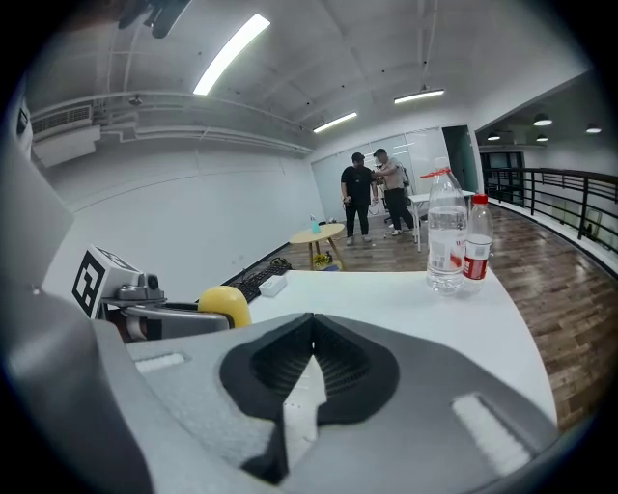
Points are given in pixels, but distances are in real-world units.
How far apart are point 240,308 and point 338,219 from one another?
5.163m

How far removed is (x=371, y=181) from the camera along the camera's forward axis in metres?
2.401

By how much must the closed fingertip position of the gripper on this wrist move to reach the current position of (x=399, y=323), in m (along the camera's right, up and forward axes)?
(0.182, -0.114, 0.147)

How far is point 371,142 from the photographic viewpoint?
376.3cm

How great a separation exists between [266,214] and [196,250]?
1736 millimetres

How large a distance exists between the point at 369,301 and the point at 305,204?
179.45 inches

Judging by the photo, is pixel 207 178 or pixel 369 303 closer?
pixel 369 303

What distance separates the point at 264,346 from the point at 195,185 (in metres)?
3.082

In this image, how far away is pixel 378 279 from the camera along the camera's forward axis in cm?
41.5

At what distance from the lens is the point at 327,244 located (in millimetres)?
3069

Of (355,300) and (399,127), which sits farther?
(399,127)

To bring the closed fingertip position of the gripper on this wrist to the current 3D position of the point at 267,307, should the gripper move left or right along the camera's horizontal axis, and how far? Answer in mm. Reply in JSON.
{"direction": "left", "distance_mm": 141}

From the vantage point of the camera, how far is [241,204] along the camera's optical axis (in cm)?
284.3

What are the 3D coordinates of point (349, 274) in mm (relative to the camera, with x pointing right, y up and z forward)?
(119, -109, 488)

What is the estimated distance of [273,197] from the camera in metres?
3.576

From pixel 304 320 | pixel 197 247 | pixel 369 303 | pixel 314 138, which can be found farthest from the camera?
pixel 314 138

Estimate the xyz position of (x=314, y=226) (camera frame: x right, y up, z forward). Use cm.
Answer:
(-0.2, 16.3, 139.8)

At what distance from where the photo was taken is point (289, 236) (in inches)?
155.63

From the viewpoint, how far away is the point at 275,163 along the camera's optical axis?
3677mm

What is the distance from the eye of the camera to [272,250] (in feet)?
11.315

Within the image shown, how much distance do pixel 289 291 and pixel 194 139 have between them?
3.397 m

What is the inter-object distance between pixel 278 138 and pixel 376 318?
456.6cm

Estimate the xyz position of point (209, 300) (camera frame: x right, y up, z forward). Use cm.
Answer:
(-10.4, -5.7, 12.0)

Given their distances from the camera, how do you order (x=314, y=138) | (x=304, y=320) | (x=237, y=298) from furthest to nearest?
(x=314, y=138)
(x=237, y=298)
(x=304, y=320)

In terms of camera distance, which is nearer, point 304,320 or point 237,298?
point 304,320

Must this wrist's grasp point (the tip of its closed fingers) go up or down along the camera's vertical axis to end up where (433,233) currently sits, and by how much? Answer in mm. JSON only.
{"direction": "up", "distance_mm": 75}

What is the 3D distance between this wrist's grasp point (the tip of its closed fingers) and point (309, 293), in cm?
35.8
